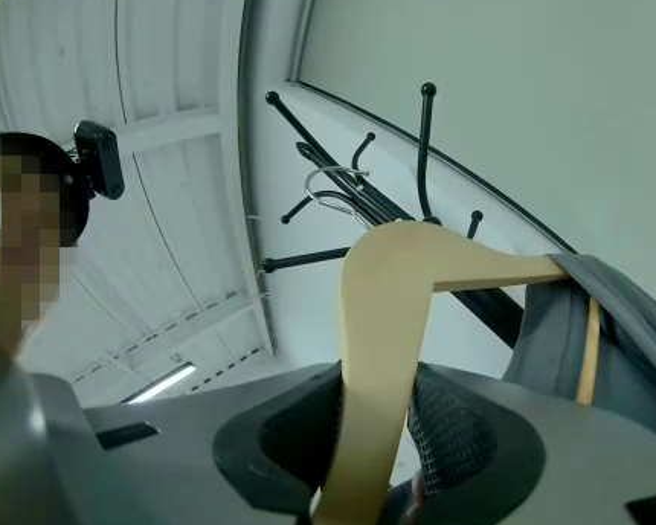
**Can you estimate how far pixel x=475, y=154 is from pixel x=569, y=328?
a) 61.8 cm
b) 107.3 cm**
a

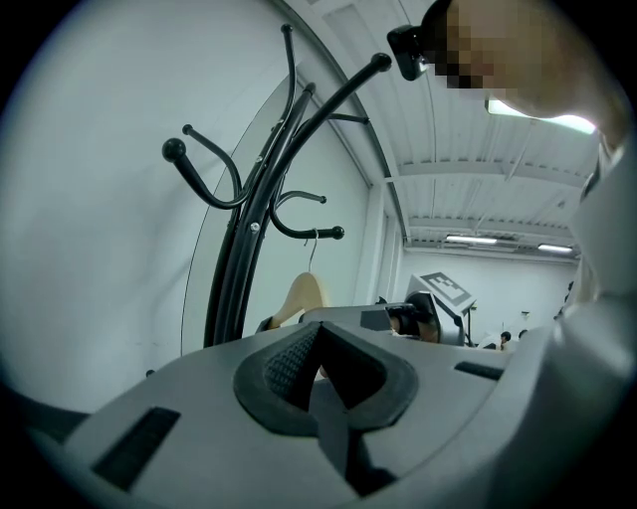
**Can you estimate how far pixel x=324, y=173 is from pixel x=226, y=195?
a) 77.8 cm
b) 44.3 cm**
a

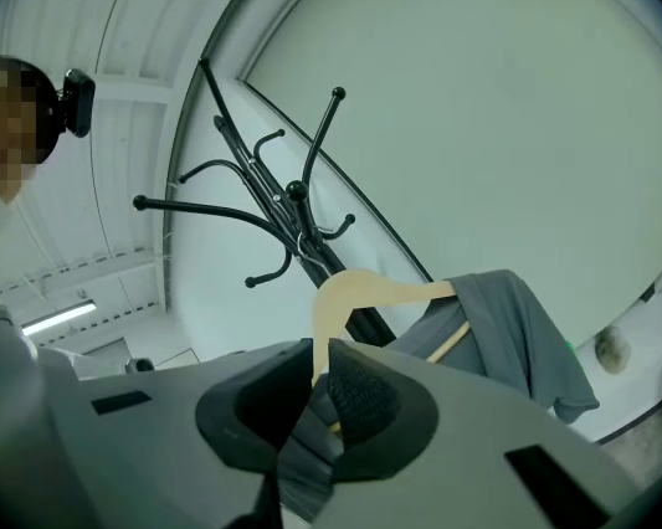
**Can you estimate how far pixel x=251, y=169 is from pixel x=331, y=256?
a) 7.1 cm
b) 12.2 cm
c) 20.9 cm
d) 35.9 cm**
c

